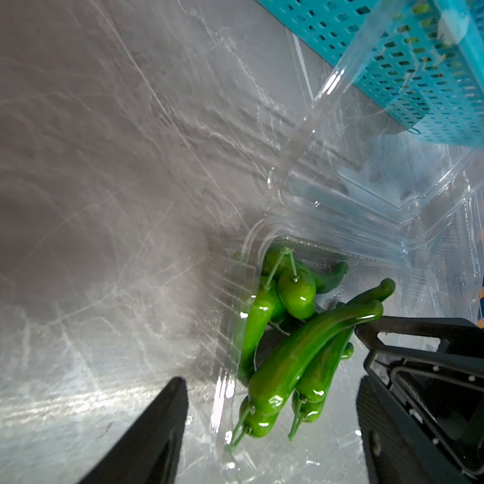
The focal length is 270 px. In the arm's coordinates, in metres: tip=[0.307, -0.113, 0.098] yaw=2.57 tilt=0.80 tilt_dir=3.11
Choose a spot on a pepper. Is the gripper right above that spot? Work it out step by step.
Pepper: at (316, 378)
Where the gripper would land: (180, 320)
Error right in the image ≈ 0.065 m
Error up in the image ≈ -0.038 m
Image right, in the arm's axes = (cos(yaw), sin(yaw)) = (cos(2.57), sin(2.57)) = (-0.841, 0.541)
Image up, in the arm's axes = (-sin(yaw), cos(yaw)) = (-0.541, -0.841)
Move = error right × image right + error up × image up = 0.065 × (-0.841, 0.541) + (-0.038) × (-0.541, -0.841) = (-0.034, 0.067) m
Goal = tip + move = (0.307, -0.113) + (-0.034, 0.067) = (0.273, -0.046) m
Length of the move = √((-0.034)² + 0.067²) = 0.075 m
Lined up (within 0.02 m)? 0.075 ≥ 0.02, so no
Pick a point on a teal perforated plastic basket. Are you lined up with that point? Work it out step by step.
Teal perforated plastic basket: at (408, 74)
Where the gripper would land: (180, 320)
Error right in the image ≈ 0.140 m
Error up in the image ≈ 0.147 m
Image right, in the arm's axes = (cos(yaw), sin(yaw)) = (cos(2.57), sin(2.57)) = (-0.841, 0.541)
Image up, in the arm's axes = (-sin(yaw), cos(yaw)) = (-0.541, -0.841)
Move = error right × image right + error up × image up = 0.140 × (-0.841, 0.541) + 0.147 × (-0.541, -0.841) = (-0.197, -0.048) m
Goal = tip + move = (0.307, -0.113) + (-0.197, -0.048) = (0.110, -0.161) m
Length of the move = √((-0.197)² + (-0.048)²) = 0.203 m
Lined up (within 0.02 m)? 0.203 ≥ 0.02, so no
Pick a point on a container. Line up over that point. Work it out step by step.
Container: at (381, 184)
Where the gripper would land: (180, 320)
Error right in the image ≈ 0.221 m
Error up in the image ≈ 0.086 m
Image right, in the arm's axes = (cos(yaw), sin(yaw)) = (cos(2.57), sin(2.57)) = (-0.841, 0.541)
Image up, in the arm's axes = (-sin(yaw), cos(yaw)) = (-0.541, -0.841)
Move = error right × image right + error up × image up = 0.221 × (-0.841, 0.541) + 0.086 × (-0.541, -0.841) = (-0.232, 0.047) m
Goal = tip + move = (0.307, -0.113) + (-0.232, 0.047) = (0.075, -0.066) m
Length of the move = √((-0.232)² + 0.047²) = 0.237 m
Lined up before the move (within 0.02 m)? 0.237 ≥ 0.02, so no
